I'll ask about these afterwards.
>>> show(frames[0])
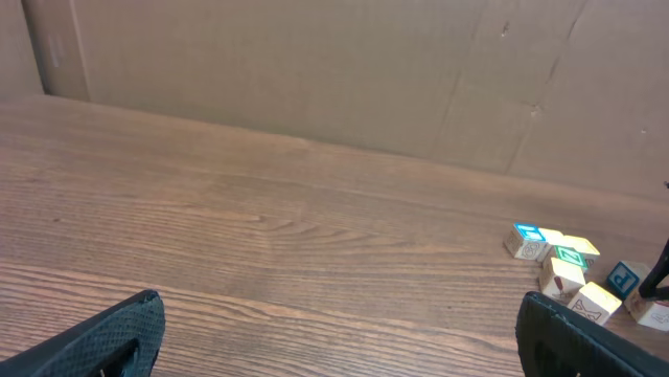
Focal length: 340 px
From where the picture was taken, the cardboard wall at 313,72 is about 571 mm away.
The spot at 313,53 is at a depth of 556 mm.
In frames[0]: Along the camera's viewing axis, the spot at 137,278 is 295 mm out.
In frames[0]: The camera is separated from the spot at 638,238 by 500 mm.
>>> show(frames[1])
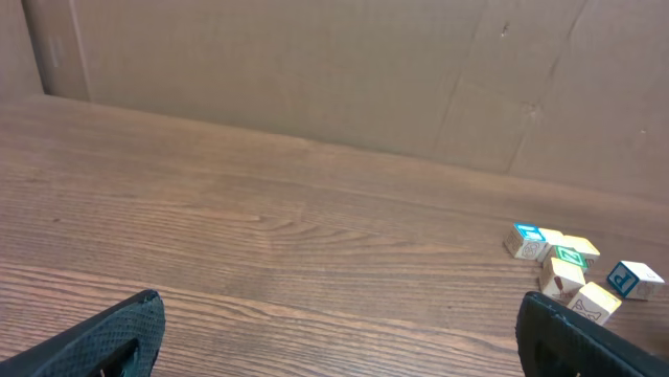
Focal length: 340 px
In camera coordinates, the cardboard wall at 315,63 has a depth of 563 mm.
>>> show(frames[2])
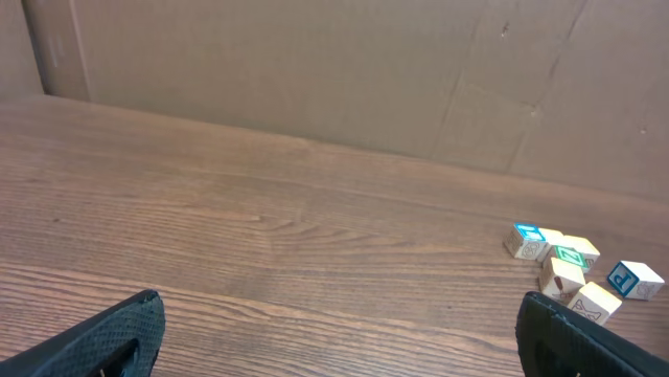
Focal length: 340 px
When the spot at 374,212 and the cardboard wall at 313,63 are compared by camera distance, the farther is the cardboard wall at 313,63.
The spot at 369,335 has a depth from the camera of 283 mm.
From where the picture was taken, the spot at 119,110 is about 597 mm away.
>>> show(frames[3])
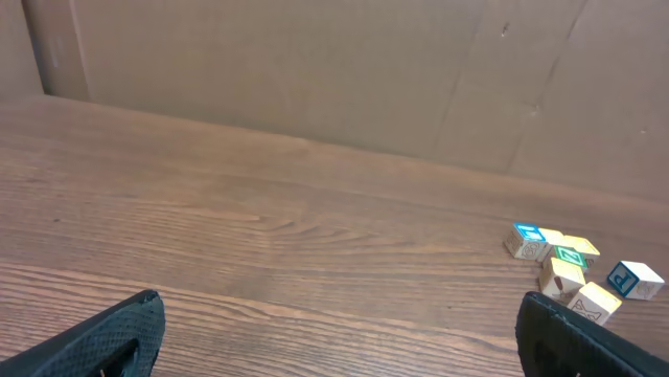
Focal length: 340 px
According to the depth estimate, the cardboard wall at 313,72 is 571 mm from the camera.
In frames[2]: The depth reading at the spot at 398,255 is 380 mm.
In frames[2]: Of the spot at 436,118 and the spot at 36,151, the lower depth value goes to the spot at 36,151.
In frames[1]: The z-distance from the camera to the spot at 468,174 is 600 mm.
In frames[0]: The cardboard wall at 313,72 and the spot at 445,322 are 434 mm apart.
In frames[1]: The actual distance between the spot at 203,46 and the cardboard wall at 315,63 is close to 190 mm.
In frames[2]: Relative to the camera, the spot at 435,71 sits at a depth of 553 mm.
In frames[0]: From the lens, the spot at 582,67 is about 534 mm away.
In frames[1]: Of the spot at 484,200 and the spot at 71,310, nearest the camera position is the spot at 71,310.
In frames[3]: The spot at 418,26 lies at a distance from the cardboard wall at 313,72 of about 182 mm.
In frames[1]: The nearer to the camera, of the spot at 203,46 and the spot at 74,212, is the spot at 74,212.
